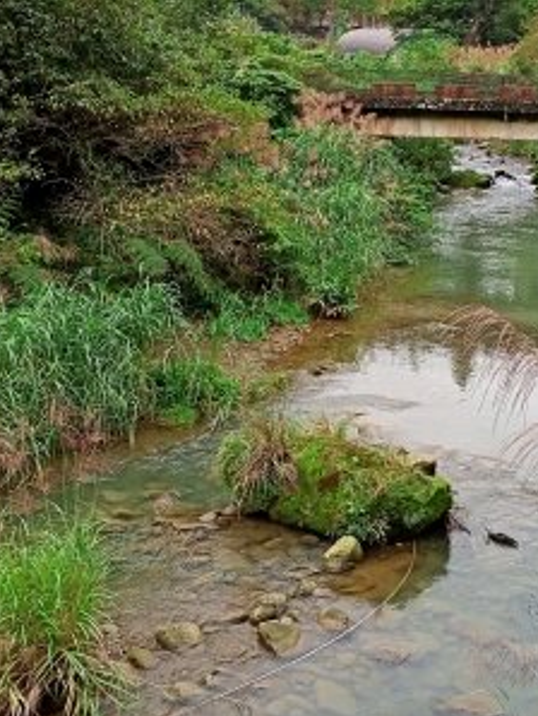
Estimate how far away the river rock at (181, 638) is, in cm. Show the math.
Edge pixels: (154, 638), (203, 634)
Actual span ≈ 29.2 cm
Span in the image = √((203 − 154)² + (638 − 634)²) = 49 px
Focal length ≈ 1040 px
Depth = focal length × actual span / span in the image = 1040 × 29.2 / 49 = 619.8 cm
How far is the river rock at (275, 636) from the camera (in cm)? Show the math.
Edge pixels: (256, 635), (300, 635)
Actual span ≈ 27.2 cm
Span in the image = 300 − 256 = 44 px
Depth = focal length × actual span / span in the image = 1040 × 27.2 / 44 = 642.9 cm
